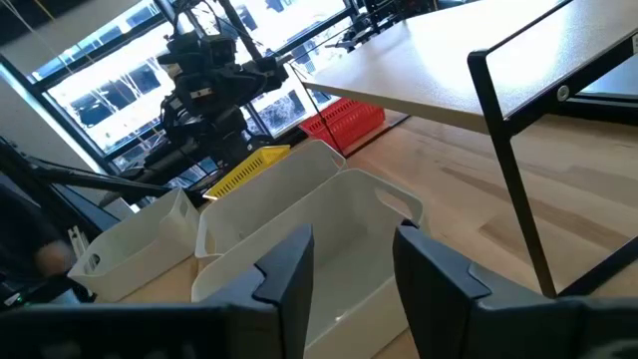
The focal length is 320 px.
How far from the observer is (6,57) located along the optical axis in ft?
7.359

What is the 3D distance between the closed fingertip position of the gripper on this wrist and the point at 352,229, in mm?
233

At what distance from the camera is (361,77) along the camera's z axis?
351mm

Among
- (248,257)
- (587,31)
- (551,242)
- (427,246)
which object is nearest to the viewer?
(427,246)

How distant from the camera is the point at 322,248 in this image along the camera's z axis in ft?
1.111

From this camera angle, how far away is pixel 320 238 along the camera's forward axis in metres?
0.335

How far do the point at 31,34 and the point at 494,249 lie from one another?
10.321 ft

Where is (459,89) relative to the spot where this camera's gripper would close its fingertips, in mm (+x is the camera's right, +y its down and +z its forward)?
(76, -77, 96)

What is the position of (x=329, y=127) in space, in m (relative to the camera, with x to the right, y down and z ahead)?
(0.010, -0.097, 0.582)

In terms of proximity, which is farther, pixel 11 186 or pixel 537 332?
pixel 11 186

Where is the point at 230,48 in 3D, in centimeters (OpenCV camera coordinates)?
(-16.8, -23.8, 57.5)

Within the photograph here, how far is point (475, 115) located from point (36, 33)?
3121 millimetres

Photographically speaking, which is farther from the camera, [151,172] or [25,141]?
[25,141]

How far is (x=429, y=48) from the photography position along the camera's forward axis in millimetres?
330

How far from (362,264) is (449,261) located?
0.266 meters

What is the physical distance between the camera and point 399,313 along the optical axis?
0.701ft

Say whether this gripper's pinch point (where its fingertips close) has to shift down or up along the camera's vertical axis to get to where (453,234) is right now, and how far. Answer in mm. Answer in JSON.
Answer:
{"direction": "down", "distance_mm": 33}

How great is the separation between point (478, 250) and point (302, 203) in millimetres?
164

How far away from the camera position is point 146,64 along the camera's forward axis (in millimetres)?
2373

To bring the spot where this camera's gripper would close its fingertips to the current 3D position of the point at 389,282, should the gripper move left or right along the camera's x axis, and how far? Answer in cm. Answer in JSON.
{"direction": "right", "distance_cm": 3.0}

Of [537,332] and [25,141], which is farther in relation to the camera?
[25,141]

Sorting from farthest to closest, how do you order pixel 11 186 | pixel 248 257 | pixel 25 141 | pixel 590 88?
pixel 25 141 > pixel 11 186 > pixel 590 88 > pixel 248 257

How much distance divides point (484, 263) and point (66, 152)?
2.908 metres

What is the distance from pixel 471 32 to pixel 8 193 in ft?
2.730

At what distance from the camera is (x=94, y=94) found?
2.378 m

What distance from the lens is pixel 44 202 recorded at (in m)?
0.646

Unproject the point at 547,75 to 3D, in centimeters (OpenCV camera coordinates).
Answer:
(11.4, -5.4, 16.2)
